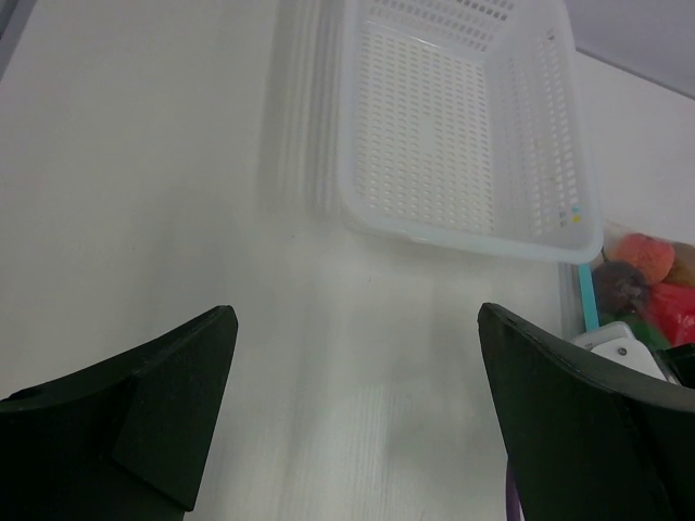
> How far is pixel (148, 254) from where the picture was taken?
1. 24.4 cm
2. 35.8 cm
2
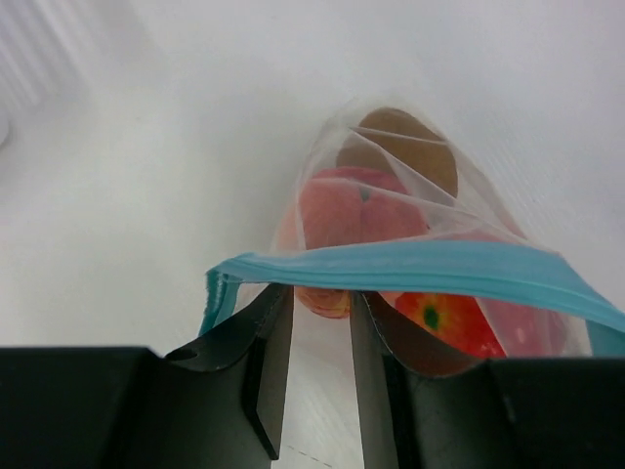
> How far is pixel (569, 162) from where the picture was taken?
1. 25.8 cm
2. 46.4 cm
1
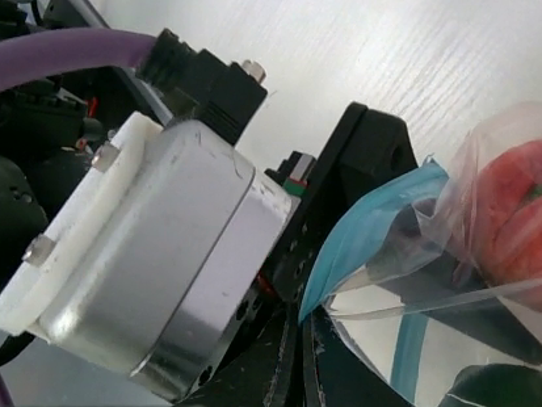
> How far is pixel (206, 164) from where the picture was taken?
1. 8.6 cm
2. 6.1 cm
3. 4.3 cm
4. 12.1 cm
4
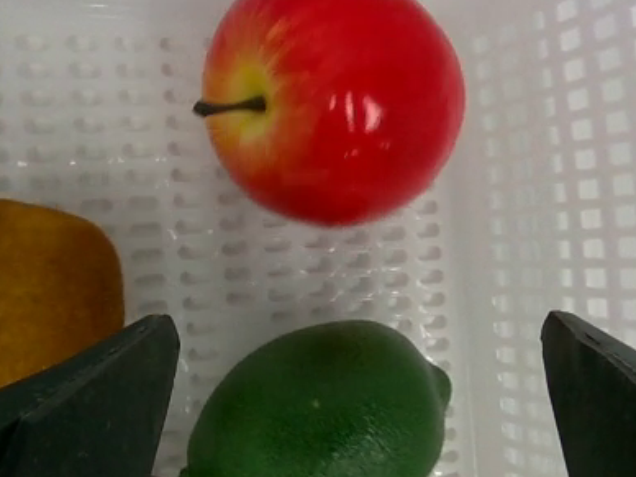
> How far is pixel (133, 330) from where the picture was taken?
1. 13.4 cm
2. 6.8 cm
3. 26.6 cm
1
